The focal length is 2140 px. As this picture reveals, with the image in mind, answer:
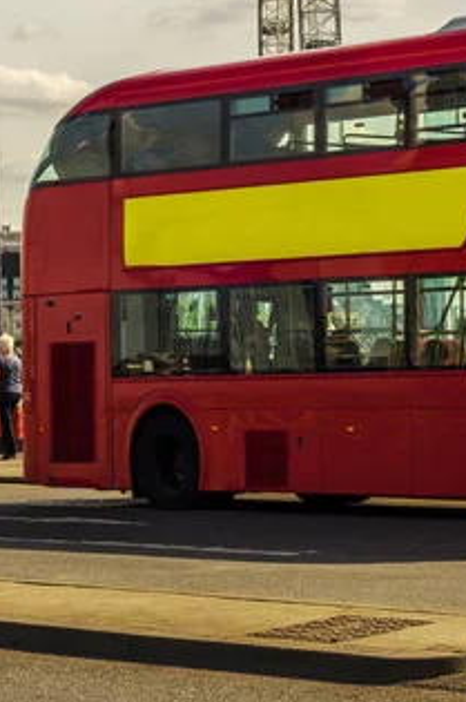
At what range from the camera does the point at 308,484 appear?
19.9 m

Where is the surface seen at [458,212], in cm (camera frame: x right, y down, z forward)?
(195, -120, 1859)

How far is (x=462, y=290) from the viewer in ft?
61.2

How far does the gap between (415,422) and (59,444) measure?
4536 millimetres

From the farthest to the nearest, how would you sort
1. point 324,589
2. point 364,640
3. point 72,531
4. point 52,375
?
1. point 52,375
2. point 72,531
3. point 324,589
4. point 364,640

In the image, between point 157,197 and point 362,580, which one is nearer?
point 362,580

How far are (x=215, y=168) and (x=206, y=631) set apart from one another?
36.1 ft

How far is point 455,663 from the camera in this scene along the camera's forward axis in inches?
352

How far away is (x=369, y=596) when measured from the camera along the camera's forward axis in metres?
12.5

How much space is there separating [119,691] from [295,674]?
0.78 m

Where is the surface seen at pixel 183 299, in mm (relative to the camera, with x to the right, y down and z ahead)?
(-476, -498, 20819)

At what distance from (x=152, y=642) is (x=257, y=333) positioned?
34.9 ft

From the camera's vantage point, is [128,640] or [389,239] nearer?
[128,640]

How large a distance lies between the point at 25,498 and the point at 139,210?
457 centimetres

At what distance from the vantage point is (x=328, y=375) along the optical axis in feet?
64.7

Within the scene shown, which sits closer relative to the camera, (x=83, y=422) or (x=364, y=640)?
(x=364, y=640)

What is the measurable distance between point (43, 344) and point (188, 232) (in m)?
2.41

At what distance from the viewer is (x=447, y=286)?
18.8 metres

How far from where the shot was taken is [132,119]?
2124cm

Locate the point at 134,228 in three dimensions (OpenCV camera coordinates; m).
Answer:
(-0.97, -1.21, 21.16)

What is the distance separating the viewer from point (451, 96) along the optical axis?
18.7 m

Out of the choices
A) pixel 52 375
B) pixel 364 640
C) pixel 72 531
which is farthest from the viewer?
pixel 52 375

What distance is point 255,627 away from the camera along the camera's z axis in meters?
10.0
